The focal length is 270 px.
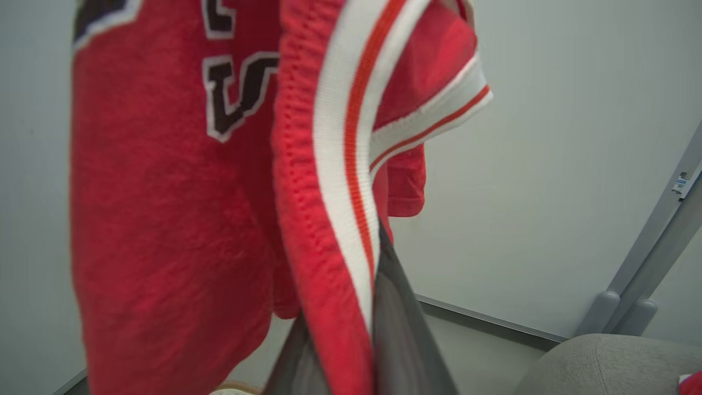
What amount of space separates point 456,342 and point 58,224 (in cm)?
85.7

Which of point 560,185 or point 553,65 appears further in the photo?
point 560,185

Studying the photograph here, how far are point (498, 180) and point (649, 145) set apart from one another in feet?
0.796

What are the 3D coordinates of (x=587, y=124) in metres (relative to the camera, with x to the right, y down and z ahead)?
(0.412, -0.127, 0.452)

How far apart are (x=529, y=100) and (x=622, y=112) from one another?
0.477 ft

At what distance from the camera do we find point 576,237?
0.523 metres

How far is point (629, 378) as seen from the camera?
0.879ft

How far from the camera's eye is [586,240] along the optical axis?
0.518m

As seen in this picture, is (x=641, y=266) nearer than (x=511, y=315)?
Yes

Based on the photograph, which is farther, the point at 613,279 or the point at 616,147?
the point at 613,279

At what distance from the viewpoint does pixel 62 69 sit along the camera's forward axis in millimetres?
376

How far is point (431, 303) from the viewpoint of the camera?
2.328 ft

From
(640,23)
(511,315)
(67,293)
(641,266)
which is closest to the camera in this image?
(640,23)

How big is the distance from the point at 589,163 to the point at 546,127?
10.2 cm

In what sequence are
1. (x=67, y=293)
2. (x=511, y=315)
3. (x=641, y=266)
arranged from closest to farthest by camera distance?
(x=67, y=293) → (x=641, y=266) → (x=511, y=315)

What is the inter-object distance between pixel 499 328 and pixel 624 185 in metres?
0.467

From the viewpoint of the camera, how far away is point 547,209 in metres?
0.526

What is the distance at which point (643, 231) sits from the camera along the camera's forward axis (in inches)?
18.79

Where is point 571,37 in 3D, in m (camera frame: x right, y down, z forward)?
(0.357, -0.259, 0.414)

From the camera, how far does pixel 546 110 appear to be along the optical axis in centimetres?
46.7

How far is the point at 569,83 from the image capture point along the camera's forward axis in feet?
1.443

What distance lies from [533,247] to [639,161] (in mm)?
237

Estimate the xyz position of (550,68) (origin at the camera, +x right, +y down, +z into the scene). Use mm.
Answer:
(339, -218, 441)
